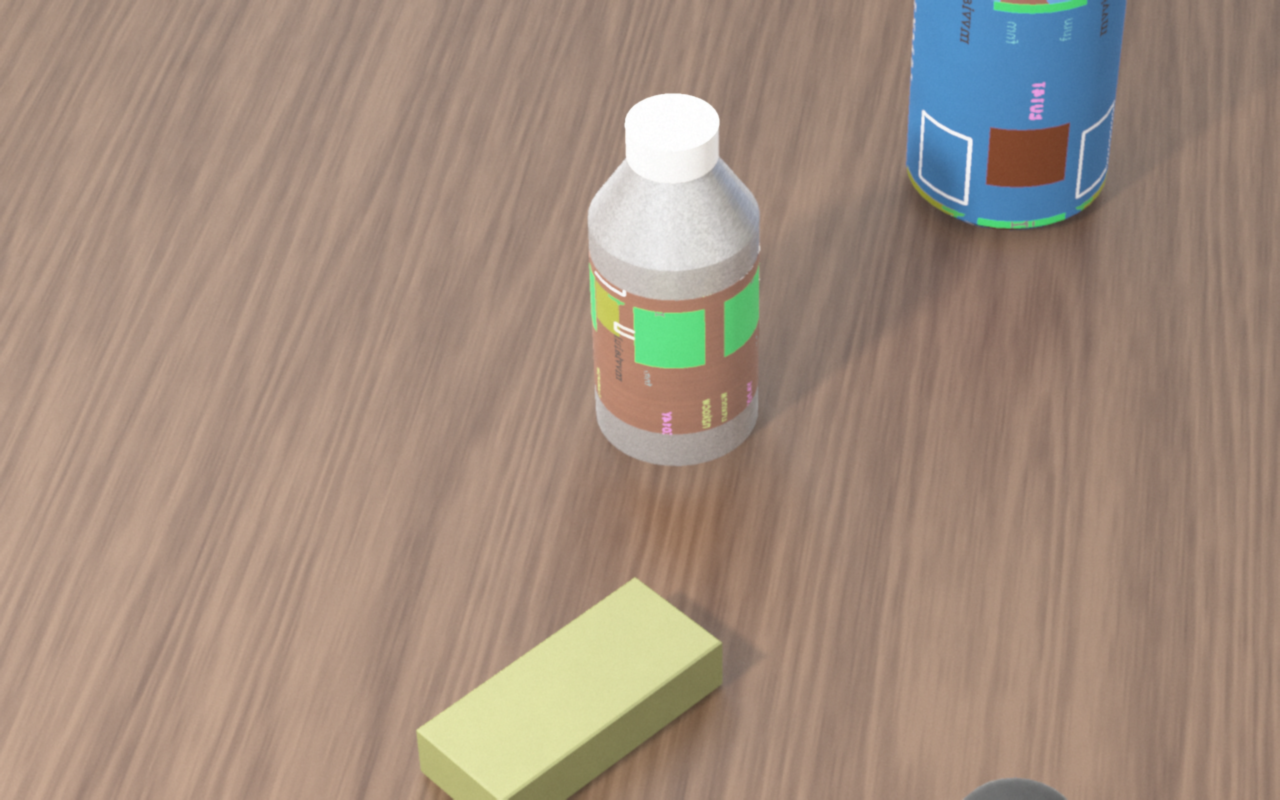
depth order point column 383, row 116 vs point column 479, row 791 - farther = point column 383, row 116
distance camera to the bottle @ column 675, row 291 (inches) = 36.7
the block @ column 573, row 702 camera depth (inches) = 34.7
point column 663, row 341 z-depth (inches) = 37.3
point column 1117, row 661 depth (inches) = 36.0
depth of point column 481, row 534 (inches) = 37.9
